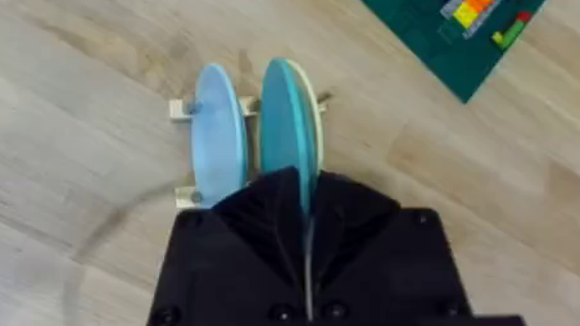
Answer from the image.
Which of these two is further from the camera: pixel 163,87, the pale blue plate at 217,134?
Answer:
pixel 163,87
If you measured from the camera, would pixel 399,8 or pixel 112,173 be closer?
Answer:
pixel 112,173
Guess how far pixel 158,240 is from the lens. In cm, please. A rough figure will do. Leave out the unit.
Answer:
37
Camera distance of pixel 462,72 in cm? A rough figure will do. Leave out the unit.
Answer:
44
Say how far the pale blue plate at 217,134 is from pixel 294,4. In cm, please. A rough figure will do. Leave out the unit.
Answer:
16
